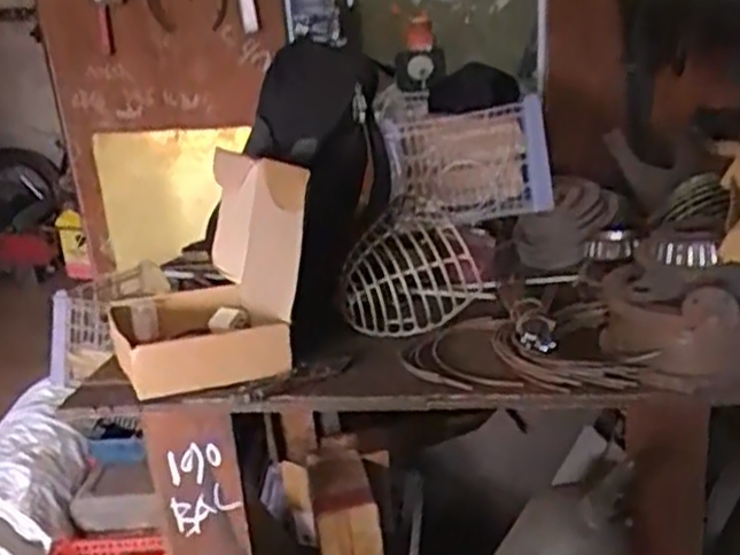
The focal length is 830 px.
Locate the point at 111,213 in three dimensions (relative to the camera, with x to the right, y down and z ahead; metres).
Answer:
(-0.717, -0.177, 2.352)

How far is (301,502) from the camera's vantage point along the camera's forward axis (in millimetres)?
1667

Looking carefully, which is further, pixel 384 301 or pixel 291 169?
pixel 384 301

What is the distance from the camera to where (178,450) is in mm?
1123

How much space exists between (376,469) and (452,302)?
1.586 ft

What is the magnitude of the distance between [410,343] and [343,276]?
152mm

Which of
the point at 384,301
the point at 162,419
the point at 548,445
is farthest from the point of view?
the point at 548,445

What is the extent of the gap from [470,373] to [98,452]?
0.91 m

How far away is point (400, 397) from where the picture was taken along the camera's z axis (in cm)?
105.6

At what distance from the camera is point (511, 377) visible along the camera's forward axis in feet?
3.51

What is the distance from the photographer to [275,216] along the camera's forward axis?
106.8cm

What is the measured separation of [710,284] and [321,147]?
0.58 metres

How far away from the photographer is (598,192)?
144.5cm

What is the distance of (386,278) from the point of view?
48.33 inches

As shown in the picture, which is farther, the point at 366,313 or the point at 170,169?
the point at 170,169

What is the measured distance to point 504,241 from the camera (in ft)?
4.70

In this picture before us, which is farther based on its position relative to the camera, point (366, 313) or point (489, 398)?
point (366, 313)

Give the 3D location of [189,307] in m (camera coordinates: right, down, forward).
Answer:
(-0.284, 0.048, 1.330)

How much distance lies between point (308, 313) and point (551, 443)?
595mm

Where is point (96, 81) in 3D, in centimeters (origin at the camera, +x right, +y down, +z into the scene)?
(-62.0, -44.5, 192.5)

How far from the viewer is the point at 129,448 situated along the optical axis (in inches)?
63.55

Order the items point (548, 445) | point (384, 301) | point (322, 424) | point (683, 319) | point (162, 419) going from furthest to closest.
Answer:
1. point (322, 424)
2. point (548, 445)
3. point (384, 301)
4. point (162, 419)
5. point (683, 319)

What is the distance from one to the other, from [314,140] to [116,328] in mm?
391
